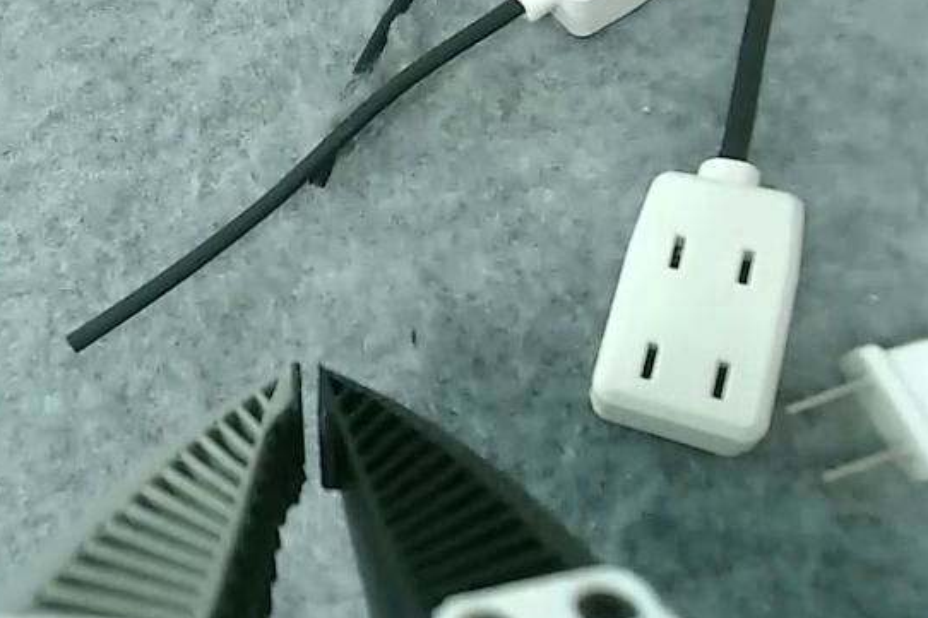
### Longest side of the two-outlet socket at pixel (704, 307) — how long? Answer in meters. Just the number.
0.057

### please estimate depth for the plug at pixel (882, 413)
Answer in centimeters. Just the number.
13.8

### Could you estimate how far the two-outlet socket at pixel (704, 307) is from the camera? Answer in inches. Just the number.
5.5

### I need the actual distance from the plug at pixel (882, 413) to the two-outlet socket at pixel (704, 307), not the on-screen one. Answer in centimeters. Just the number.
3.6

